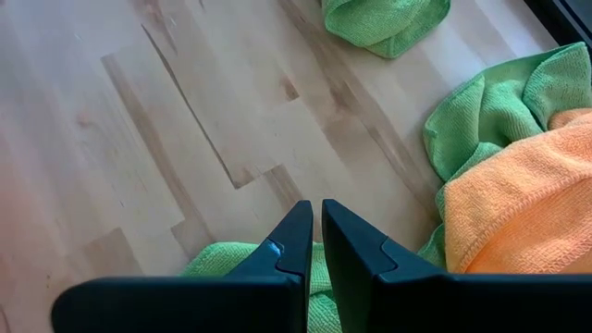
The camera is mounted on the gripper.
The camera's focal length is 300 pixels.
Estimate the gripper-frame move that brings the fingertips to the green towel located at (383, 26). Answer in inches. Reply in plain English. Answer: 3in right, 3in up and 7in forward in the gripper frame.
How should I move, left or right, to get my gripper in line with the orange towel located at (519, 200)? Reply in plain English. Answer: From what I can see, right.
Along the approach axis only, how far from the fingertips to the orange towel located at (519, 200)? Answer in inches. Reply in plain English. Answer: 3in forward.
